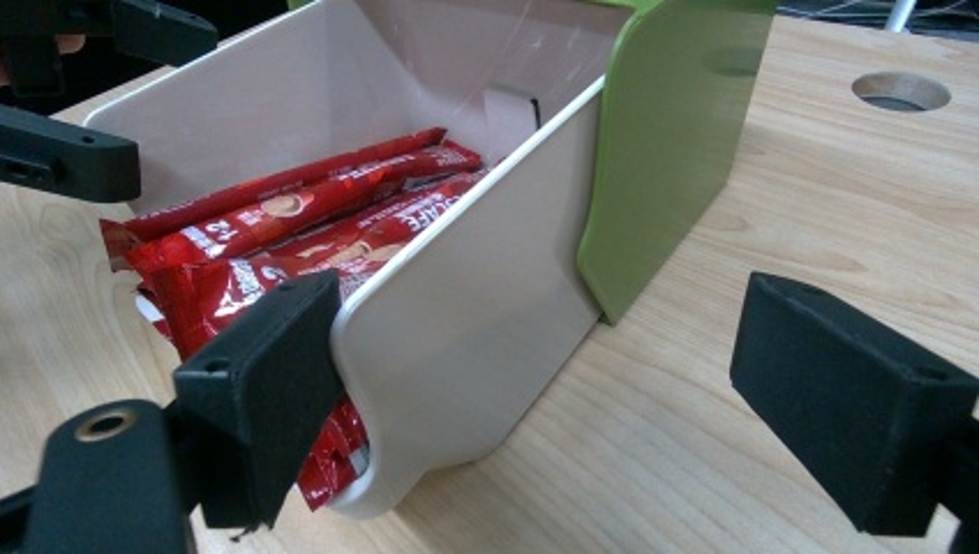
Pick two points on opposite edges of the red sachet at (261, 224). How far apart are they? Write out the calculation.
Real size ≈ 13.5 cm
Edge pixels: (135, 269), (470, 152)
Size in pixels = √((470 − 135)² + (269 − 152)²) = 355 px
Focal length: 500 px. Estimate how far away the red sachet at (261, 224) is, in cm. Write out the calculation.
Distance from the camera = focal length × real size / size in pixels = 500 × 13.5 / 355 = 19.0 cm
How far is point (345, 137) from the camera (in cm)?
22.4
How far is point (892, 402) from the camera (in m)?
0.06
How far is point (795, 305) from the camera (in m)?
0.08
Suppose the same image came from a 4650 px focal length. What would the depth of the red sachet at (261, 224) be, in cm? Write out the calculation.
Distance from the camera = focal length × real size / size in pixels = 4650 × 13.5 / 355 = 176.8 cm
